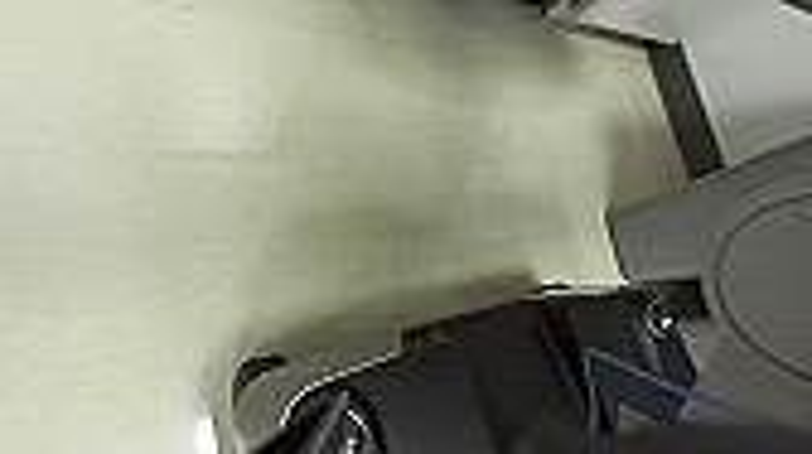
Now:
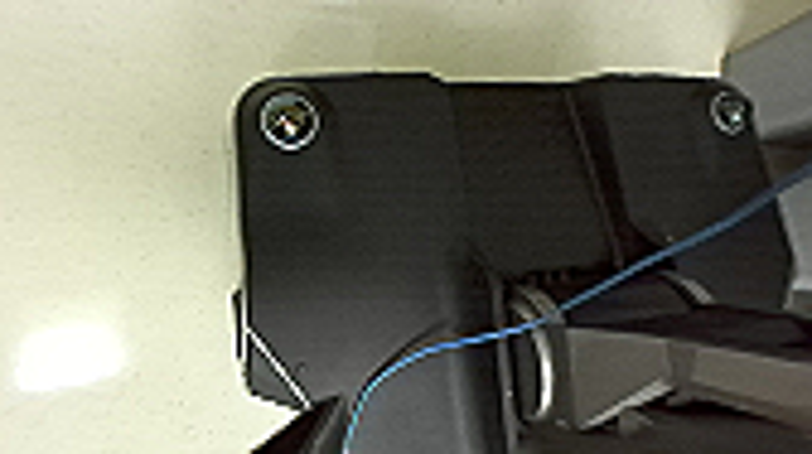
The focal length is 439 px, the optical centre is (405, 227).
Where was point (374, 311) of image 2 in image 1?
out of view
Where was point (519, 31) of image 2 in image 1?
[459, 218]
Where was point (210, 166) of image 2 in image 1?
[185, 414]
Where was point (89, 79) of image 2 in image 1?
[34, 341]
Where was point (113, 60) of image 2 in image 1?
[65, 313]
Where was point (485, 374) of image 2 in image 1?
out of view
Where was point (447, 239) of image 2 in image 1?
out of view
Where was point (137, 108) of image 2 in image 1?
[96, 364]
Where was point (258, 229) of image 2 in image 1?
out of view
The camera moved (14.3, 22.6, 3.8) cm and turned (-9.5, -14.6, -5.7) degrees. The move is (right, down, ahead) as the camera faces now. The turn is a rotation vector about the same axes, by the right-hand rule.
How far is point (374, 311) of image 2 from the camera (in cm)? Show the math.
Match in image 1: out of view, so can't triangulate
Estimated depth ~ 40.7 cm
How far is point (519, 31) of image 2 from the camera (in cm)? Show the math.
Match in image 1: (459, 218)
Lens distortion: small
Without the rotation = (459, 218) rotated by (9.5, 14.6, 5.7) degrees = (586, 153)
Disparity in y = 153 - 31 = 122 px
Pixels from centre = 153 - 227 = -74 px
Depth = (focal length * move down - pixels from centre * move ahead) / disparity = (439 * 22.6 - (-74) * 3.8) / 122 = (9921.4 - (-281.2)) / 122 = 10202.6 / 122 = 83.6 cm
